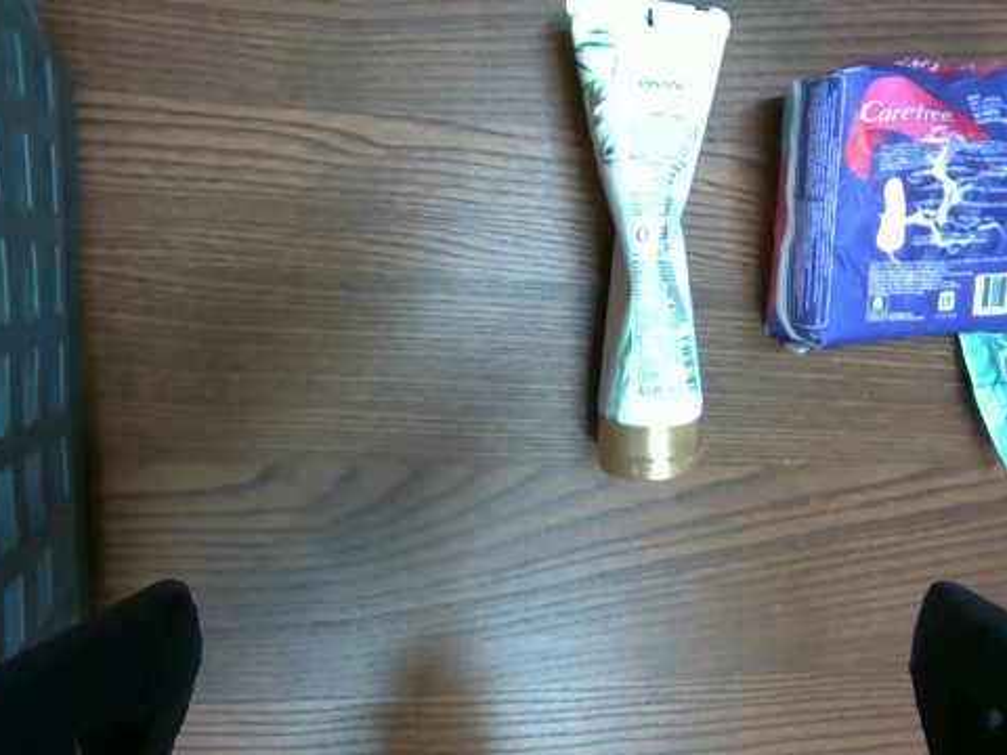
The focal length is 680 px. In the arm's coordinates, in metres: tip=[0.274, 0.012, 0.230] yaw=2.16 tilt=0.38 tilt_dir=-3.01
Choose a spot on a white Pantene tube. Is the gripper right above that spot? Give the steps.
White Pantene tube: at (647, 42)
Going straight down, the gripper lands at: (453, 393)
Gap right in the picture: about 0.079 m
Gap up in the picture: about 0.154 m
Picture right, in the arm's axes = (cos(yaw), sin(yaw)) = (cos(2.16), sin(2.16)) = (-0.556, 0.831)
Picture up, in the arm's axes = (-sin(yaw), cos(yaw)) = (-0.831, -0.556)
Move = gap right * picture right + gap up * picture up = 0.079 * (-0.556, 0.831) + 0.154 * (-0.831, -0.556) = (-0.172, -0.020) m
Target = tip + move = (0.274, 0.012) + (-0.172, -0.020) = (0.102, -0.008) m
Length of the move = sqrt((-0.172)^2 + (-0.020)^2) = 0.173 m
Lined up (within 0.02 m)? 0.173 >= 0.02, so no
